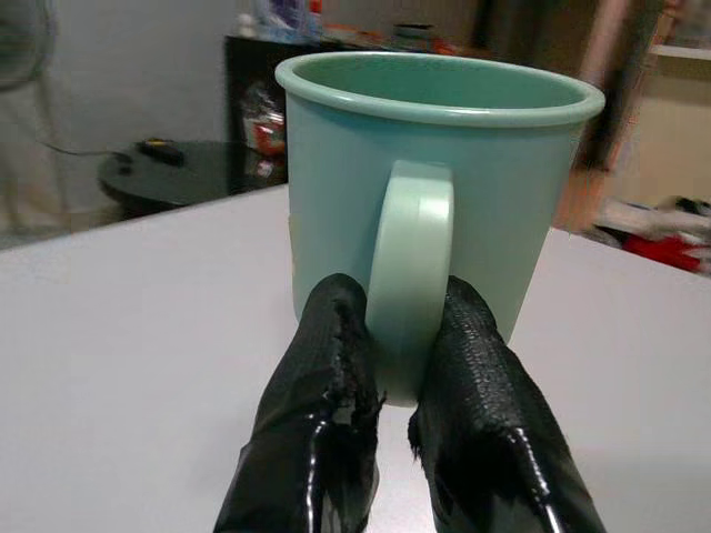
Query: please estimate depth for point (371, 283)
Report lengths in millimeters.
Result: About 76 mm
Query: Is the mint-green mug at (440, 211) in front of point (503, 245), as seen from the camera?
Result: Yes
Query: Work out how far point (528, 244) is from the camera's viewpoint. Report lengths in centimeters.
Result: About 11.7 cm
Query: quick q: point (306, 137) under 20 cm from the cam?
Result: Yes
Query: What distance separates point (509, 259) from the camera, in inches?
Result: About 4.5 in
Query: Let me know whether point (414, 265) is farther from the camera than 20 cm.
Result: No
